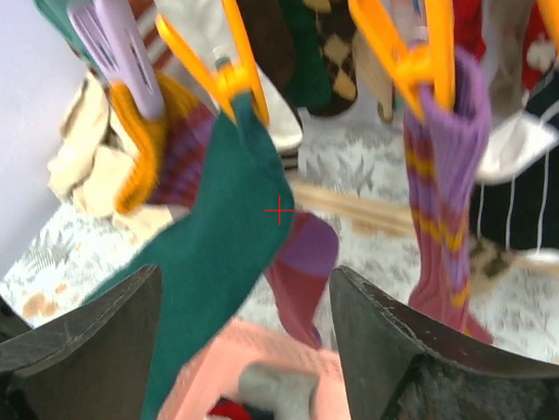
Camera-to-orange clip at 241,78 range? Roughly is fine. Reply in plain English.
I'd estimate 7 inches.

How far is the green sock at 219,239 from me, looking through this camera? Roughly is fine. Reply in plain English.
About 8 inches from the camera.

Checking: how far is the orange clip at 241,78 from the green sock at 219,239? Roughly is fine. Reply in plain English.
I get 3 inches.

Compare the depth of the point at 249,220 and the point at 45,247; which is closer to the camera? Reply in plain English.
The point at 249,220, it seems.

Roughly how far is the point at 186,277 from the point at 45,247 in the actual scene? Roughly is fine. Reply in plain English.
28 inches or so.

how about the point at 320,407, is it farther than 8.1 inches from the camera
yes

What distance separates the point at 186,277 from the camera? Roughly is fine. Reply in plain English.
Estimated at 8 inches.

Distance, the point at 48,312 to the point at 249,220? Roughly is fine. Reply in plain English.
That's roughly 25 inches.

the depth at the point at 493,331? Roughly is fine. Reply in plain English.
I'd estimate 20 inches.

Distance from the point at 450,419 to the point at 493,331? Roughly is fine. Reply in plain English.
About 19 inches apart.

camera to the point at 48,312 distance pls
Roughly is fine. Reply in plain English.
Its depth is about 27 inches.

